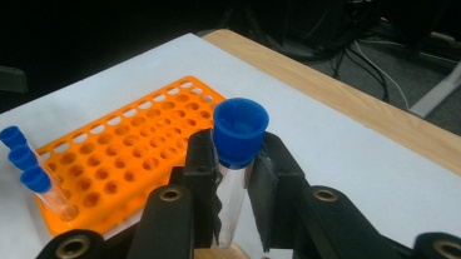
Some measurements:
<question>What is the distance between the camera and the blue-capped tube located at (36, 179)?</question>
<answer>approx. 198 millimeters</answer>
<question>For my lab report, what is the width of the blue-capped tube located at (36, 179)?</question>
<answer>approx. 16 millimeters</answer>
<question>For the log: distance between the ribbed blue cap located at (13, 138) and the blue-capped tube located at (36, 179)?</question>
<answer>approx. 51 millimeters</answer>
